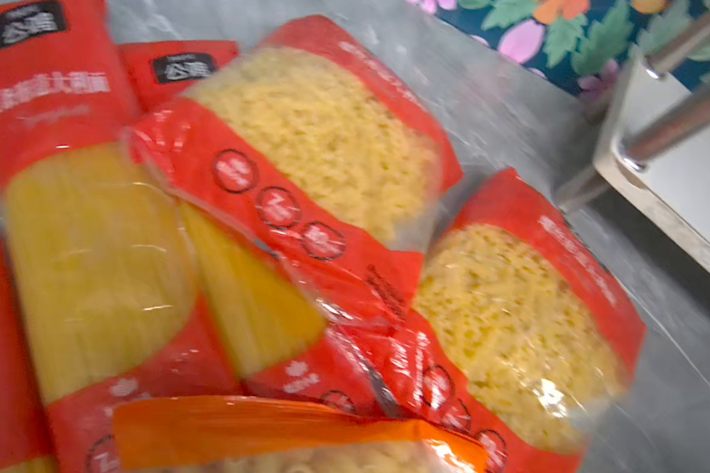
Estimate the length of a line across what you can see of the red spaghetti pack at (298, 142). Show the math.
Real size ≈ 15.0 cm
Endpoints: (214, 74), (426, 245)
Size in pixels = √((426 − 214)² + (245 − 74)²) = 272 px
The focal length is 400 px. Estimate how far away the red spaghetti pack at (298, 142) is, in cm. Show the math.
Distance from the camera = focal length × real size / size in pixels = 400 × 15.0 / 272 = 22.1 cm
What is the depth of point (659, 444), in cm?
31.8
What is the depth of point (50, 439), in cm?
17.7
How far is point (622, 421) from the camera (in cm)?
31.3
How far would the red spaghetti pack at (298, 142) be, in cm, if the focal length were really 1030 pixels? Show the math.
Distance from the camera = focal length × real size / size in pixels = 1030 × 15.0 / 272 = 56.8 cm
